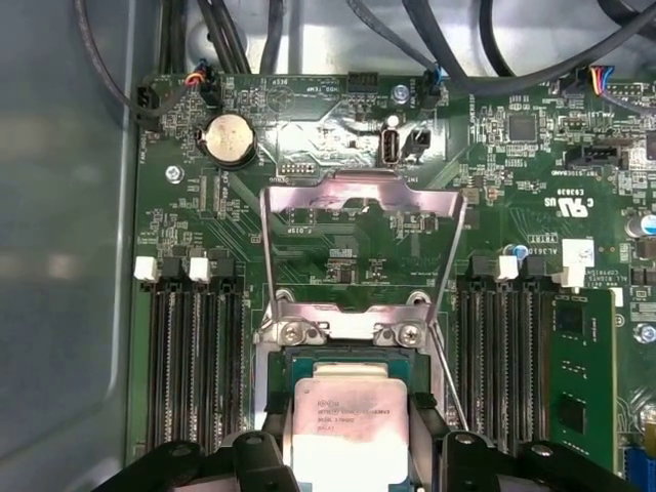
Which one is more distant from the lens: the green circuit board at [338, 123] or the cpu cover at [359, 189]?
Probably the green circuit board.
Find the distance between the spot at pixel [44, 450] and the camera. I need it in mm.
I'd say 121 mm.
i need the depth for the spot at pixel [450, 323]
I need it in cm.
Roughly 16.4 cm from the viewpoint.
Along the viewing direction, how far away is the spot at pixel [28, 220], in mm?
I'd estimate 113 mm.
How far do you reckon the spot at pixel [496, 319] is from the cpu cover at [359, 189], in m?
Estimated: 0.085 m.
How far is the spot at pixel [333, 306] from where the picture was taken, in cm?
It's 16.3 cm away.
